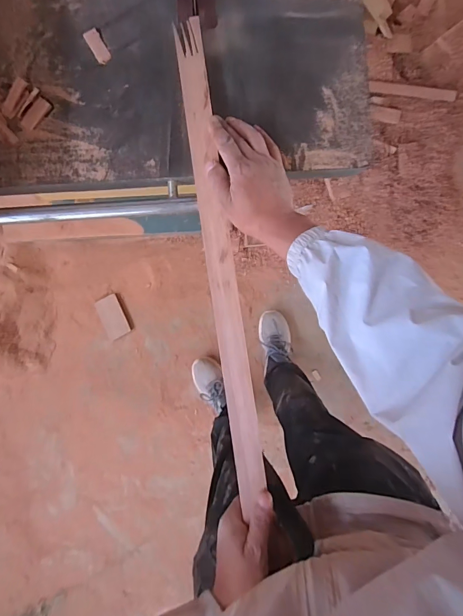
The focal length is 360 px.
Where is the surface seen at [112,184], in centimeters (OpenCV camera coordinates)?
(-15.9, -16.9, 45.8)

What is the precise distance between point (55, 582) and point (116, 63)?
1.54 m

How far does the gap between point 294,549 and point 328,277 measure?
32.5cm

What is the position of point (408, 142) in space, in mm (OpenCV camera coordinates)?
(651, -625, 1278)

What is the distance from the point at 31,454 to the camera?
51.17 inches

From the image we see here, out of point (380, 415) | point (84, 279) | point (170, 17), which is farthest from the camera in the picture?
point (84, 279)

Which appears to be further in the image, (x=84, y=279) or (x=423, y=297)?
(x=84, y=279)

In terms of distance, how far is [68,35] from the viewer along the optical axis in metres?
0.43

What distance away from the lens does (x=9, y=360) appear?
1.24 metres

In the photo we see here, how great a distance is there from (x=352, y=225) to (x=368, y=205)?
0.10 meters

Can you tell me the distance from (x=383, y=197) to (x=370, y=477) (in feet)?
3.38

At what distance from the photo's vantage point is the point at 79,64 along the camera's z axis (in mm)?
437

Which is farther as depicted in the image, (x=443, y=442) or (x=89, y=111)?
(x=89, y=111)

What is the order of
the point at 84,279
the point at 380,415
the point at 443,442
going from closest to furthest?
1. the point at 443,442
2. the point at 380,415
3. the point at 84,279

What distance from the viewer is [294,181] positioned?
1.24m

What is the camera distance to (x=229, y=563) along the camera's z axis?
45.3 centimetres

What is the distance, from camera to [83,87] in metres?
0.44

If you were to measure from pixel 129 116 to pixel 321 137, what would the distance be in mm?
259

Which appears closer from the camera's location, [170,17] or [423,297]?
[423,297]

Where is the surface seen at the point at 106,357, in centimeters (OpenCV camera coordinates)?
(-44.7, 15.8, 130.6)

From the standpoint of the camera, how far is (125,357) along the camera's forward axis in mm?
1315

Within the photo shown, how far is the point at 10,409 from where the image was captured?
4.194 ft

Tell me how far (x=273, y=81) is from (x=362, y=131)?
0.454 feet
